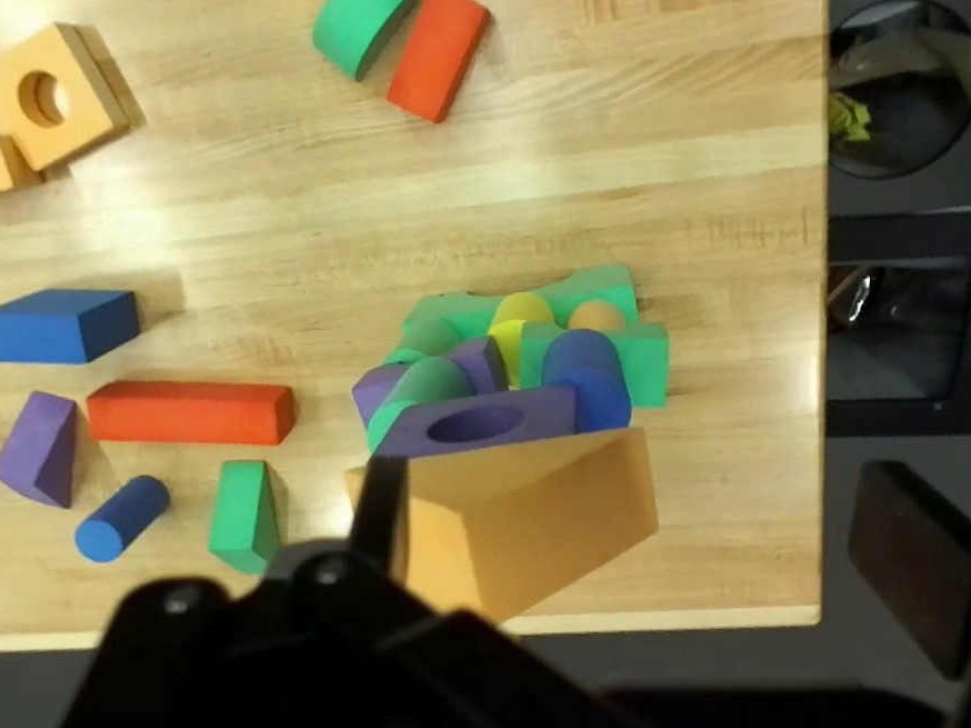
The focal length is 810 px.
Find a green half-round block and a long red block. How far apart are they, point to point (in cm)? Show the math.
Green half-round block: pixel (362, 31), depth ≈ 51.2 cm
Long red block: pixel (421, 101), depth ≈ 52.2 cm
Offset in the image plane ≈ 5.4 cm
Depth offset = 52.2 - 51.2 = 1.0 cm
Distance = sqrt(offset in the image plane^2 + depth offset^2) = sqrt(5.4^2 + 1.0^2) = 5.5 cm
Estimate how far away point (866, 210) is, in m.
0.992
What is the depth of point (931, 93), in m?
1.011
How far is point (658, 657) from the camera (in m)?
1.891
